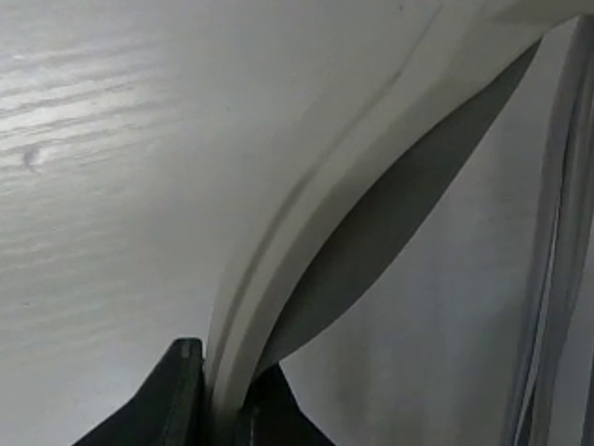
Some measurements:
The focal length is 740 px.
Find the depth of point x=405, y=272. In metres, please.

0.210

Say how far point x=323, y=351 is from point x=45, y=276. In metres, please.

0.081

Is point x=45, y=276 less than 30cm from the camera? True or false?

true

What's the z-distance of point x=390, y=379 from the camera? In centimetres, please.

21.5

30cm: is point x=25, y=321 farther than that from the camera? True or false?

false

